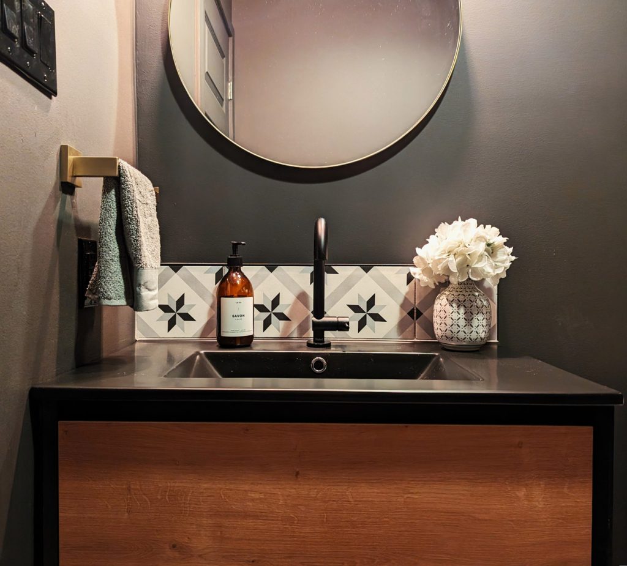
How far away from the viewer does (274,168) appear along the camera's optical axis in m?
1.20

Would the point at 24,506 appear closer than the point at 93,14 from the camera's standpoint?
Yes

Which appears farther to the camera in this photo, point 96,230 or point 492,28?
point 492,28

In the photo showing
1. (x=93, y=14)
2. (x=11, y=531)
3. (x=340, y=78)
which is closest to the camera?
(x=11, y=531)

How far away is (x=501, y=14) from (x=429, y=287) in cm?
74

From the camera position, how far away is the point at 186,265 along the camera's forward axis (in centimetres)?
119

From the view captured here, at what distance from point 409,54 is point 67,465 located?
3.84 ft

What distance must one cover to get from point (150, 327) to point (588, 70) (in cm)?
134

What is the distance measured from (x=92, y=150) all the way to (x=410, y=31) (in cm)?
83

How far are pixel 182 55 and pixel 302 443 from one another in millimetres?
1029

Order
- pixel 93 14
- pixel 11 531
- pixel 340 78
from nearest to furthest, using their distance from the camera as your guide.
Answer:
pixel 11 531, pixel 93 14, pixel 340 78

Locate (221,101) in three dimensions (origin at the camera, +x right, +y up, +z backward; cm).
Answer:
(-24, 48, -118)

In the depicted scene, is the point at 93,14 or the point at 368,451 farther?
the point at 93,14

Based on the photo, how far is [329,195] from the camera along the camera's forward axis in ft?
3.93

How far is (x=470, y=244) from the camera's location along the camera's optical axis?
102cm

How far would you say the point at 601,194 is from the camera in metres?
1.18

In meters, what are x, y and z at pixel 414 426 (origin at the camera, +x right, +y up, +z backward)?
(0.15, -0.22, -0.68)

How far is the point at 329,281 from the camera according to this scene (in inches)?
46.6

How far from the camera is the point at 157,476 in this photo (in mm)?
681

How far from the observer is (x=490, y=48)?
1178mm

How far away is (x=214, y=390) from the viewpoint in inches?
26.9

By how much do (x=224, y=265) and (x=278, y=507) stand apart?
670 mm

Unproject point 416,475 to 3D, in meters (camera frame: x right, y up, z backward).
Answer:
(0.16, -0.29, -0.68)
